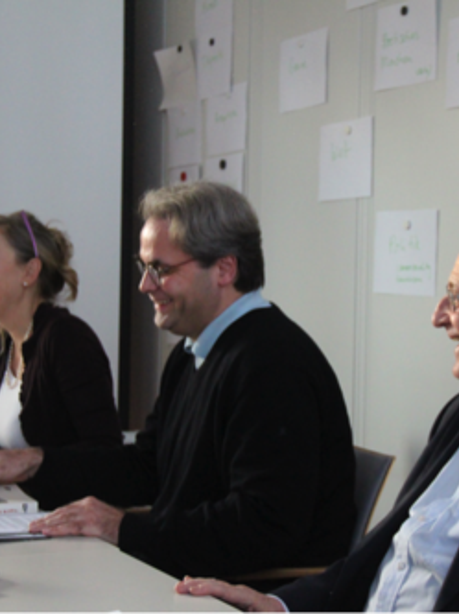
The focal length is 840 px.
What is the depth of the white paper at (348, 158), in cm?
282.8
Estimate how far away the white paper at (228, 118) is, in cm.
341.6
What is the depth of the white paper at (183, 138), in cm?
371.1
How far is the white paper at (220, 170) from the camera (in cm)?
341.2
